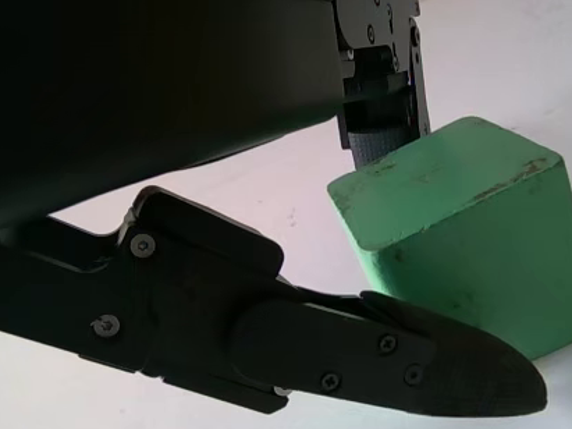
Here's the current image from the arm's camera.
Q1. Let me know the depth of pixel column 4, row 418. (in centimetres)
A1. I'd say 24.2 cm.

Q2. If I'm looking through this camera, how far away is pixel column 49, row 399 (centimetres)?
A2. Its depth is about 23.9 cm.

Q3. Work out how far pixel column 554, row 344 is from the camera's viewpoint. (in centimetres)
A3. Somewhere near 14.2 cm.

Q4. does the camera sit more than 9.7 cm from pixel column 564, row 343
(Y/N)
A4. Y

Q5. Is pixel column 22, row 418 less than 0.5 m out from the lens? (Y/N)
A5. Y

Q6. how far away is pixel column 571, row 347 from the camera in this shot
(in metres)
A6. 0.144 m from the camera.

